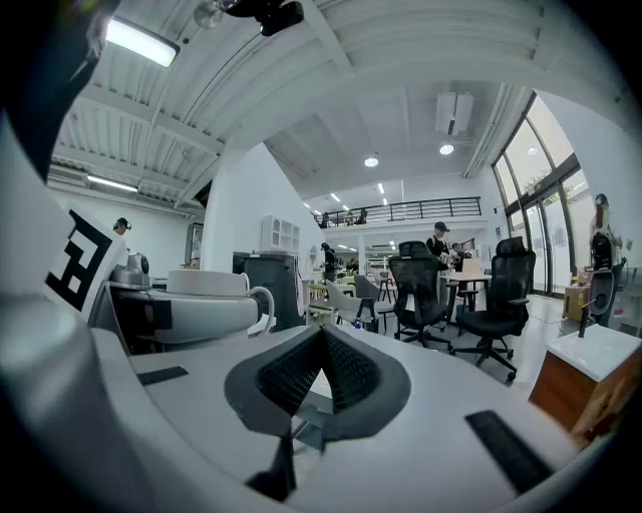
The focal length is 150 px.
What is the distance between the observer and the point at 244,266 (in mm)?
1716

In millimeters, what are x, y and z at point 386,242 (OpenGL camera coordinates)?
(2958, 448, -6653)

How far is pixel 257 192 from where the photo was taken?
2.956 meters

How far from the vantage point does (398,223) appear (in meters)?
5.666

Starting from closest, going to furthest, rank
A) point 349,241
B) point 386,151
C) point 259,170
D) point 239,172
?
point 239,172, point 259,170, point 386,151, point 349,241

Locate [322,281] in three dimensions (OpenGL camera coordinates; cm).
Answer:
(1.2, -84.5, -447.6)

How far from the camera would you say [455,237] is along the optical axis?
4.679m

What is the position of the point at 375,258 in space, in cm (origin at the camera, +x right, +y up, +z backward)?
(246.6, -24.3, -678.3)

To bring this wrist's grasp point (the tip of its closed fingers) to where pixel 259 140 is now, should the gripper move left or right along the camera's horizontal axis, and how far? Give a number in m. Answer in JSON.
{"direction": "left", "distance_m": 0.750}

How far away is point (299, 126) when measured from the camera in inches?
181.27

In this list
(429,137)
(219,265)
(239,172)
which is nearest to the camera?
(219,265)

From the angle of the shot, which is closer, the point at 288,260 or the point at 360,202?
the point at 288,260

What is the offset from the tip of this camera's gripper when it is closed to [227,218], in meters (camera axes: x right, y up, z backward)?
(-1.057, 0.433, -1.421)

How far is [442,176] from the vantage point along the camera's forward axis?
15.900 ft

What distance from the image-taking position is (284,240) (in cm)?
328.5

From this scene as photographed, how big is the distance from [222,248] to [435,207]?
682.6 cm

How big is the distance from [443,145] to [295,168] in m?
6.491

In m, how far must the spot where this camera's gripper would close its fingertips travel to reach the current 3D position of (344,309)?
1.296

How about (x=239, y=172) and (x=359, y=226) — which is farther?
(x=359, y=226)

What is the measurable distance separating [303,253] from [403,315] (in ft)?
10.761

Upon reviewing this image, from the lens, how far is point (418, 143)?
4.347 metres

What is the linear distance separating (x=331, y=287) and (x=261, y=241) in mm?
2152

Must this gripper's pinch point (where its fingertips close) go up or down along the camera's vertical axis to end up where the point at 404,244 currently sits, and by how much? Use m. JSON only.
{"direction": "up", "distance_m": 0.126}

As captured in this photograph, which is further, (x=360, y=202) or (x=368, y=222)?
(x=360, y=202)

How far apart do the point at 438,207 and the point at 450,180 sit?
1301 mm

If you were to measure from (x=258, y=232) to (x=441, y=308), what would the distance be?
123.19 inches

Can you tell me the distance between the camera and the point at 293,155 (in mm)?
6084
